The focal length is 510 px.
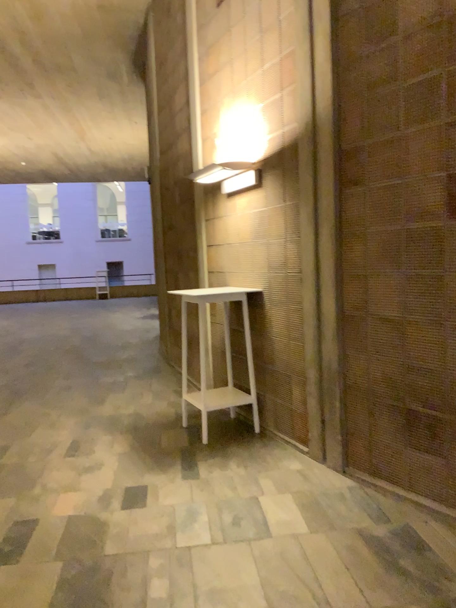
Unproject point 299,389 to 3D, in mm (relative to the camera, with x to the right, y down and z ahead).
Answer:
(515, 657, 3611)

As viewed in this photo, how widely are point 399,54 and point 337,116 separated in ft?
1.65

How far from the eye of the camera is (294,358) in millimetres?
3637

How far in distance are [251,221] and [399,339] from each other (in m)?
1.69

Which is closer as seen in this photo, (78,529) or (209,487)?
(78,529)

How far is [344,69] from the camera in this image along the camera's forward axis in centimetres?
301

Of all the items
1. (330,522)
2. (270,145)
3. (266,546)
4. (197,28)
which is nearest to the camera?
(266,546)

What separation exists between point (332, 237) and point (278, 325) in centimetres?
89

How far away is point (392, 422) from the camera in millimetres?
2945

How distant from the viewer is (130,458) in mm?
3627

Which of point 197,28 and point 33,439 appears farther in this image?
point 197,28

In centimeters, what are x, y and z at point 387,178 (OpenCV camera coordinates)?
(89, -66, 282)

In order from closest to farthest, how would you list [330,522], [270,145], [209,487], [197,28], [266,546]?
[266,546]
[330,522]
[209,487]
[270,145]
[197,28]

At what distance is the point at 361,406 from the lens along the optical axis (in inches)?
124

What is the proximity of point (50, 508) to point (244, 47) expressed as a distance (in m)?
3.56

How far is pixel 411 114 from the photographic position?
2.66 m

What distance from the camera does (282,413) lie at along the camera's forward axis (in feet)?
12.7

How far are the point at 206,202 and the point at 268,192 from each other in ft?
4.10

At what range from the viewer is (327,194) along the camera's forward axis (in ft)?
10.5

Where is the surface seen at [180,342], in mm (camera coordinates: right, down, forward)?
(-396, 381, 4316)

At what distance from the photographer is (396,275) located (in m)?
2.83

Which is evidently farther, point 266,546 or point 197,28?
point 197,28

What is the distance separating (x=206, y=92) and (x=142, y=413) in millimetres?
3018
